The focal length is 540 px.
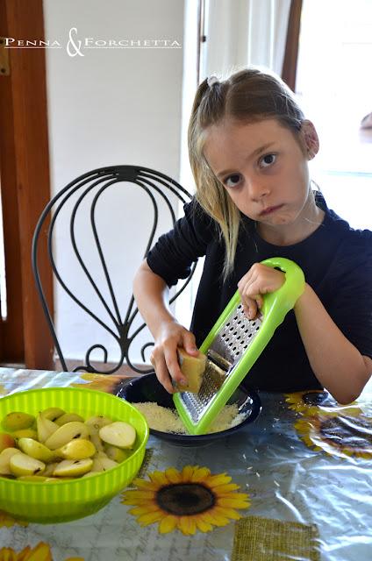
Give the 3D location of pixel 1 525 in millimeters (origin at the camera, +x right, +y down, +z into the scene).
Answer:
(-190, 253, 559)

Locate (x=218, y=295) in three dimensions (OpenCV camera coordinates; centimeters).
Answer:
(7, 3, 114)

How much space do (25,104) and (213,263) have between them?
1.13m

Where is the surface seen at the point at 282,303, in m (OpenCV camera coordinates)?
(0.12, 0.03, 0.69)

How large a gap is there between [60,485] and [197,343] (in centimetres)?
67

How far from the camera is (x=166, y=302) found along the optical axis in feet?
3.49

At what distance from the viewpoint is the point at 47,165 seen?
194cm

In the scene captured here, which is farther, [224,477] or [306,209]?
[306,209]

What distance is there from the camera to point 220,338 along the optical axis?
2.61ft

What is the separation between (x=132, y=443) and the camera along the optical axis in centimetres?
60

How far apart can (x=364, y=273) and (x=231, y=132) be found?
33 cm

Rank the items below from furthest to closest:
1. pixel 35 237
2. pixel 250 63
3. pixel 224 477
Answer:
pixel 250 63
pixel 35 237
pixel 224 477

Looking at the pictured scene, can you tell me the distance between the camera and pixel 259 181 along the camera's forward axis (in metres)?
0.82

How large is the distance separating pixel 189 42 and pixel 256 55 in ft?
0.79

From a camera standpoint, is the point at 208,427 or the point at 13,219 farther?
the point at 13,219

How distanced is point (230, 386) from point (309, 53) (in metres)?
1.60

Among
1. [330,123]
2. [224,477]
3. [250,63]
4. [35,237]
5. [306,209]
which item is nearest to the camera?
[224,477]

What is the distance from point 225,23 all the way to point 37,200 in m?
0.88

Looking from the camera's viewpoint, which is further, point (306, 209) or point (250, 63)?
point (250, 63)

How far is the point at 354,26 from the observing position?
1901 millimetres

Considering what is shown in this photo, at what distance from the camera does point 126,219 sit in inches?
76.4

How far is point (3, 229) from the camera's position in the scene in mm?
2115

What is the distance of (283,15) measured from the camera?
1.76 metres
